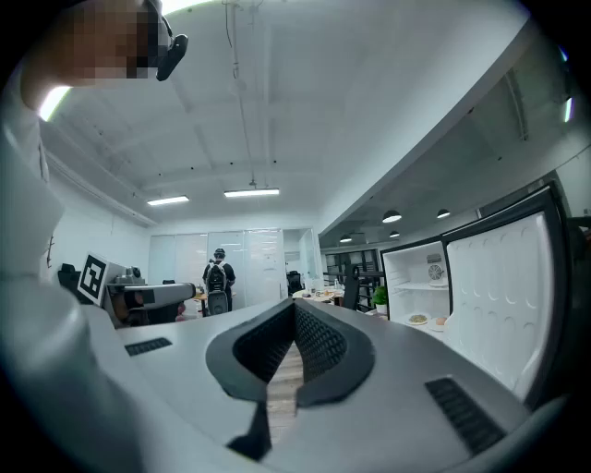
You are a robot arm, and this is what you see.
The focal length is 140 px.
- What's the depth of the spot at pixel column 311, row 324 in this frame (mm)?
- Estimated at 80 mm.
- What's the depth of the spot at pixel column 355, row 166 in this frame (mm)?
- Estimated at 2102 mm.
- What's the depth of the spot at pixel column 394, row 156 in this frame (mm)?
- Estimated at 1287 mm.
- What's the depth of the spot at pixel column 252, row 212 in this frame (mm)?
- Estimated at 4029 mm.
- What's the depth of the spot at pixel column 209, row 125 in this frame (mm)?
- Estimated at 2017 mm.
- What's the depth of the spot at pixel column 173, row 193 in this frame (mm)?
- Estimated at 3549 mm.
